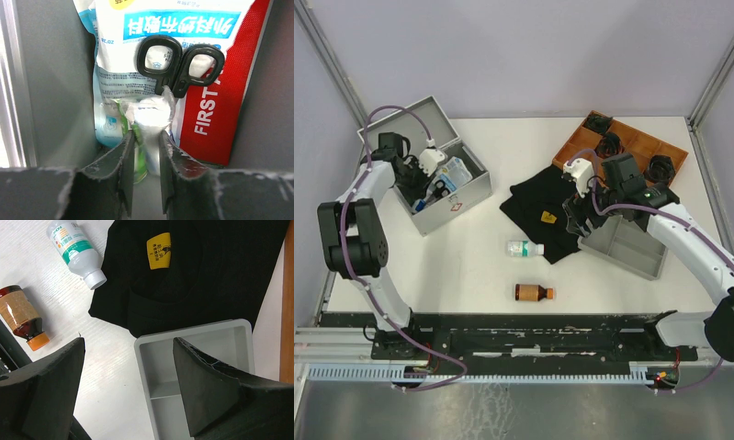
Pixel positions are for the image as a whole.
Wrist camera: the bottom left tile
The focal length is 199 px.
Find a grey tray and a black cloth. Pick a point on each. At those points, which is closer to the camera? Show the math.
Grey tray: pixel (161, 366), depth ≈ 30.2 cm
Black cloth: pixel (197, 247), depth ≈ 25.9 cm
Comparison: 25.9 < 30.2
Closer: black cloth
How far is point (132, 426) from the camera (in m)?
0.329
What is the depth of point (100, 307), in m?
0.297
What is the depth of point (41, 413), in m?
0.075
